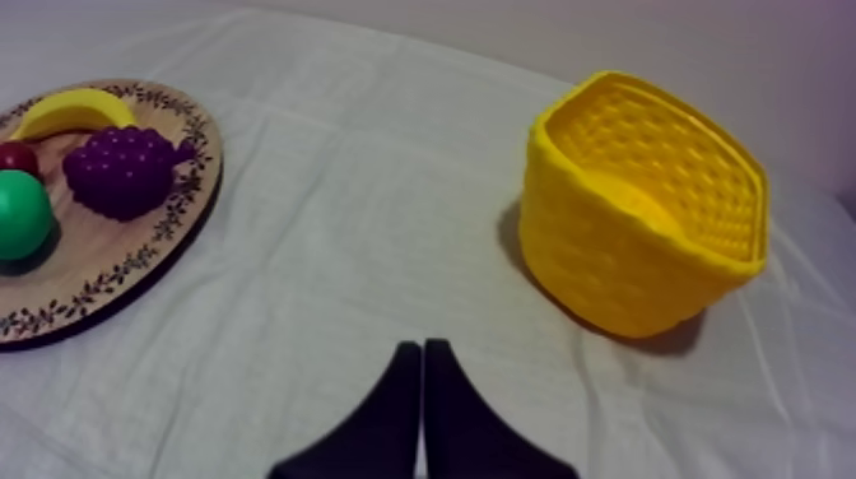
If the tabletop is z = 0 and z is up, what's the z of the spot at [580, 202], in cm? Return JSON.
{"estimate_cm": 9.0}

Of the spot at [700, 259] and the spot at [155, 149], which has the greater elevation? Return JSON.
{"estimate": "spot at [700, 259]"}

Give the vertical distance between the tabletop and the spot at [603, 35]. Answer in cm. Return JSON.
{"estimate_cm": 7.6}

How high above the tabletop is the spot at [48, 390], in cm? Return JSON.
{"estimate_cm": 0.0}

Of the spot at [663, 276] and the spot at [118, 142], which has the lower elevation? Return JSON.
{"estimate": "spot at [118, 142]"}

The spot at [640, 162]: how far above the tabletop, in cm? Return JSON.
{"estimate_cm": 3.3}

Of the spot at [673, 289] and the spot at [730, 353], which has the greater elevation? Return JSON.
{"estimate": "spot at [673, 289]"}

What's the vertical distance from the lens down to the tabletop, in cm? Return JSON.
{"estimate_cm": 25.6}

